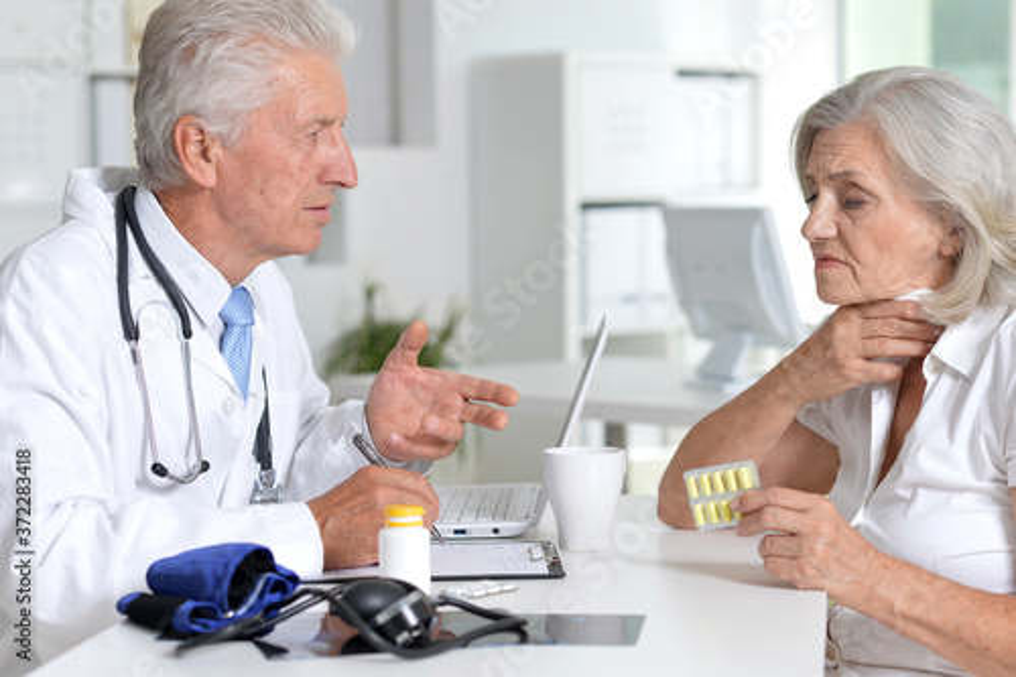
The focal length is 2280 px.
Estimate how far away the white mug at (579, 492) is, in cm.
235.0
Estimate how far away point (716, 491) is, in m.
2.28
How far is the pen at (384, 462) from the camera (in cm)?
260.0
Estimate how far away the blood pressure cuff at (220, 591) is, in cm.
206.5
